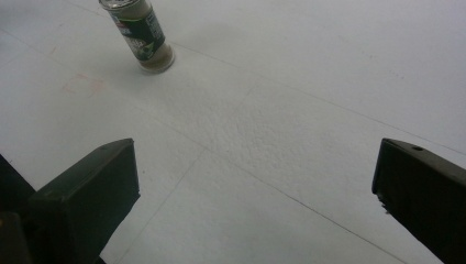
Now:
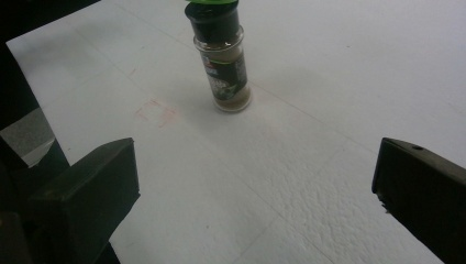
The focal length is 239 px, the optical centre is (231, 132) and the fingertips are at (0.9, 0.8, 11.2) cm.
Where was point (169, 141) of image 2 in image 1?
[100, 108]
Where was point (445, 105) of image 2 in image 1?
[337, 37]
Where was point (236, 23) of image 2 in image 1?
out of view
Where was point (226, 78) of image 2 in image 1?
[141, 36]
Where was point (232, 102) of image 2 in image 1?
[155, 62]
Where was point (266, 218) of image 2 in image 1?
[195, 154]
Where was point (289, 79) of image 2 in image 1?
[208, 35]
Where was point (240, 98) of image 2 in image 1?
[161, 56]
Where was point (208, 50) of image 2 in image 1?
[114, 8]
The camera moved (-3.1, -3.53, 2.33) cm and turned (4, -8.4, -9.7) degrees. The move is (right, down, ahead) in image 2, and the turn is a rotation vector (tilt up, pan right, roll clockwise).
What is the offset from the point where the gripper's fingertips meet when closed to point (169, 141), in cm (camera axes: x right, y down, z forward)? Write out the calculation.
Match in image 1: (100, 108)
Lens distortion: small
Corrected for the turn = (100, 108) rotated by (-4, 8.4, 9.7) degrees = (147, 108)
Shift in y = 108 - 141 = -33 px
Pixels from centre = 108 - 132 = -24 px
Depth = (focal length × move down - pixels from centre × move ahead) / shift = (239 × (-3.53) - (-24) × 2.33) / (-33) = (-843.67 - (-55.92)) / (-33) = -787.75 / (-33) = 23.9 cm
Right of the camera = (x - centre x) × depth / focal length = (169 - 231) × 23.9 / 239 = -6.2 cm
Down from the camera = (y - centre y) × depth / focal length = (141 - 132) × 23.9 / 239 = 0.9 cm
From the fingertips = (right, down, depth) - fingertips = (-6.2, 0.9, 23.9) - (0.9, 0.8, 11.2) = (-7.1, 0.1, 12.7) cm
If I closed now, would that point be between the fingertips? no
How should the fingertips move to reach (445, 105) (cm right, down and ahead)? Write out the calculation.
Match in image 1: (337, 37)
Lens distortion: small
Corrected for the turn = (337, 37) rotated by (-4, 8.4, 9.7) degrees = (393, 72)
Shift in x = 393 - 445 = -52 px
Pixels from centre = 393 - 231 = 162 px
Depth = (focal length × move right - pixels from centre × move ahead) / shift = (239 × (-3.1) - 162 × 2.33) / (-52) = (-740.9 - 377.46) / (-52) = -1118.36 / (-52) = 21.5 cm
Right of the camera ≈ 19.4 cm
Down from the camera ≈ -2.5 cm
From the fingertips = (right, down, depth) - fingertips = (19.4, -2.5, 21.5) - (0.9, 0.8, 11.2) = (18.5, -3.3, 10.3) cm
If I closed now, would that point be between the fingertips? no
